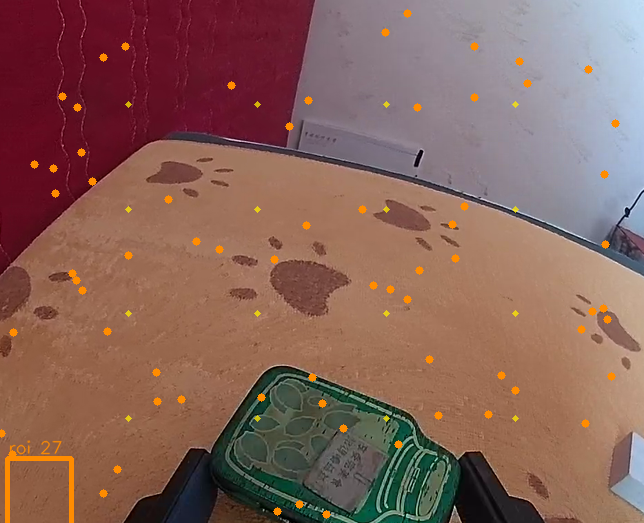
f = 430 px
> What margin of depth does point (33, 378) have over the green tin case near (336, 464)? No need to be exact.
36 mm
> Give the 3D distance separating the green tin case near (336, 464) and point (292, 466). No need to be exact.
12 mm
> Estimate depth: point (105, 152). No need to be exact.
292 mm
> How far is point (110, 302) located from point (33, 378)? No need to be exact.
53 mm
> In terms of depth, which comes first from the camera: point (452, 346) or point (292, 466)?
point (292, 466)
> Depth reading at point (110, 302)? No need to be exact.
179 mm
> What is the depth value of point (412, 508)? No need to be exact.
90 mm
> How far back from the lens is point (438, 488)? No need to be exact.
95 mm
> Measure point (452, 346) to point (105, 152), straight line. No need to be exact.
280 mm
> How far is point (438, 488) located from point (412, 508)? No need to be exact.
9 mm
